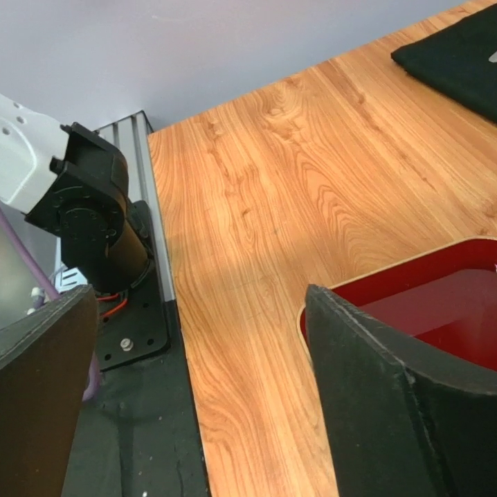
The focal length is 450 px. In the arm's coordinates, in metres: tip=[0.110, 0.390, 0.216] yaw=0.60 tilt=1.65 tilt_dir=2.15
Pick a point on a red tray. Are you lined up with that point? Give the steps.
Red tray: at (491, 311)
Where the gripper would land if lowered vertically: (300, 480)
Gap right in the image ≈ 0.149 m
Gap up in the image ≈ 0.092 m
Image right, in the arm's axes = (cos(yaw), sin(yaw)) = (cos(0.60), sin(0.60)) = (0.825, 0.565)
Image up, in the arm's axes = (-sin(yaw), cos(yaw)) = (-0.565, 0.825)
Move = gap right * image right + gap up * image up = 0.149 * (0.825, 0.565) + 0.092 * (-0.565, 0.825) = (0.071, 0.160) m
Target = tip + move = (0.110, 0.390) + (0.071, 0.160) = (0.181, 0.550) m
Length of the move = sqrt(0.071^2 + 0.160^2) = 0.175 m
Lined up (within 0.02 m)? 0.175 >= 0.02, so no
